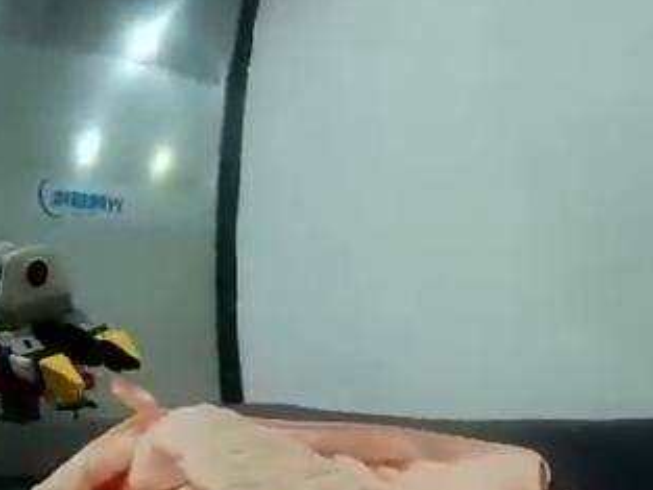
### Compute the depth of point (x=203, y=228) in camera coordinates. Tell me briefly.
1.230 meters.

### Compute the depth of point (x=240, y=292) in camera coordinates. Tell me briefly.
1.200 meters.

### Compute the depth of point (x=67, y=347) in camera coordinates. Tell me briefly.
0.328 meters.

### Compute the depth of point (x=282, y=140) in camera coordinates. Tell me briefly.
1.139 meters.

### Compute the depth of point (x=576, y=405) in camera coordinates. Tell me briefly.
0.508 meters.

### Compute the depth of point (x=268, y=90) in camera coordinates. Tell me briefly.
1.249 meters.

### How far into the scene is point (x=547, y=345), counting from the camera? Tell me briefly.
Depth: 0.559 meters.

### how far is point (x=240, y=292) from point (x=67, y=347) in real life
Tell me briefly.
They're about 0.873 meters apart.

